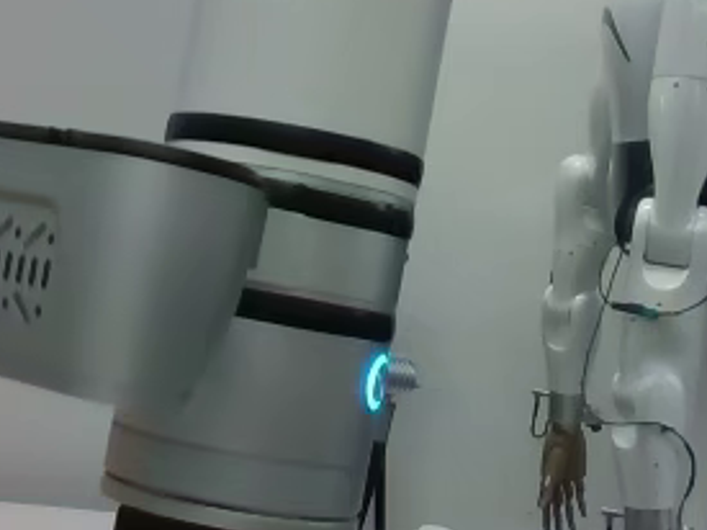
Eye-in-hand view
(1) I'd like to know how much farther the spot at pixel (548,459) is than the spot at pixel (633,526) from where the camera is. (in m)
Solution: 0.58 metres behind.
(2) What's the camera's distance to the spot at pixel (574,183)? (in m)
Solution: The depth is 2.41 metres.
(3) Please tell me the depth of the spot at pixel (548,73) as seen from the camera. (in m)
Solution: 2.61 metres, roughly.
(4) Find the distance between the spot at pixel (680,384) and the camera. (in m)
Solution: That's 1.94 metres.
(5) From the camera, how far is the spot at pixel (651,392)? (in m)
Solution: The camera is 1.93 metres from the spot at pixel (651,392).
